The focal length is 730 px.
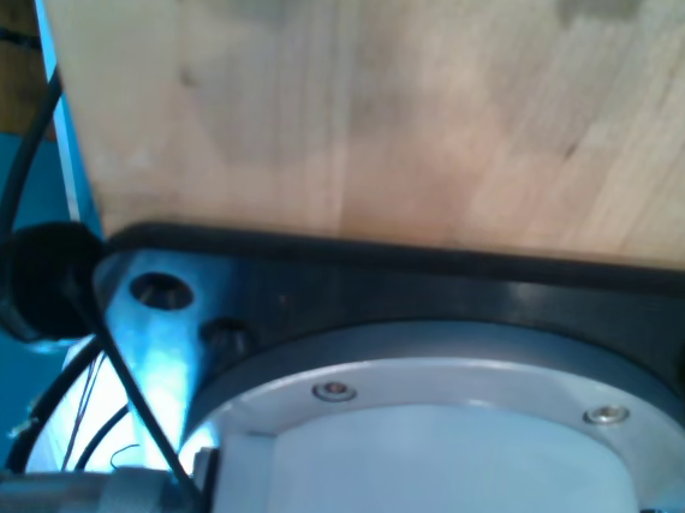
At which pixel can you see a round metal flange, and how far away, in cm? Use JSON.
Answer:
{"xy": [453, 380], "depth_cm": 13.8}

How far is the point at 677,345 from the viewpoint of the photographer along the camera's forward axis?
146mm

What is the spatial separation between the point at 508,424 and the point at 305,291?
46mm

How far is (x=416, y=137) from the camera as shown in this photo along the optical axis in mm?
115

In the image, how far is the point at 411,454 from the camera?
0.439ft

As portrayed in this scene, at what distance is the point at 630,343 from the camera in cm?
14.5

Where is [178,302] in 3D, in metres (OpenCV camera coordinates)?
(-0.032, 0.009, 0.143)

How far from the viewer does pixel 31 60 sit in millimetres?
1195

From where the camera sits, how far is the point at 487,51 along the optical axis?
103 mm

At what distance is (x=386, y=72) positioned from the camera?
0.348ft

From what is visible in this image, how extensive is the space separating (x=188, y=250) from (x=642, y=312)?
3.36 inches

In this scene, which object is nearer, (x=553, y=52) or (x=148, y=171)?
(x=553, y=52)

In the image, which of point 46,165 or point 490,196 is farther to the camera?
point 46,165

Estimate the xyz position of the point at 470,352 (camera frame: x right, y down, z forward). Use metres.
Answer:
(0.023, 0.017, 0.132)

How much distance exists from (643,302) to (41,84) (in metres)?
1.261

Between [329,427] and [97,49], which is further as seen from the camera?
[329,427]

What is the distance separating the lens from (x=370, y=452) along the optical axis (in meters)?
0.136

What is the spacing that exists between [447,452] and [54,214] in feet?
3.936
